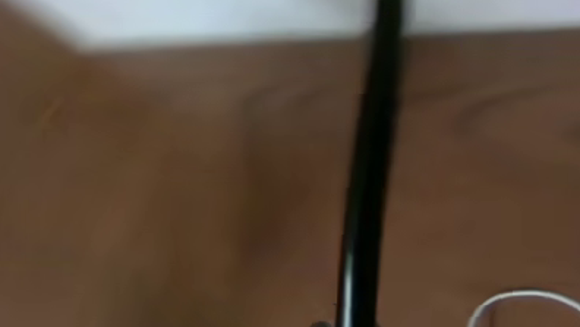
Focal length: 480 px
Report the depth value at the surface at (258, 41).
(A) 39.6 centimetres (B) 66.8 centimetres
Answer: (B) 66.8 centimetres
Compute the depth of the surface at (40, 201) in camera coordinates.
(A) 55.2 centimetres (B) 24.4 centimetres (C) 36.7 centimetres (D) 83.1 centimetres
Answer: (D) 83.1 centimetres
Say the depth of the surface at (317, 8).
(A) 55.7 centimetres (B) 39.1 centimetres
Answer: (A) 55.7 centimetres
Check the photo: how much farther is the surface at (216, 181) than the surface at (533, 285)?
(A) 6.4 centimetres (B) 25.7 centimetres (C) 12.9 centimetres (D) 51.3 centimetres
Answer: (B) 25.7 centimetres
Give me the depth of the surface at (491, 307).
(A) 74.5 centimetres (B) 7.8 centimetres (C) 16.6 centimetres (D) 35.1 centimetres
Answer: (D) 35.1 centimetres
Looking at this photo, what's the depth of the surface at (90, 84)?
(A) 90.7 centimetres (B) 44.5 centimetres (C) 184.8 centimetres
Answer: (A) 90.7 centimetres
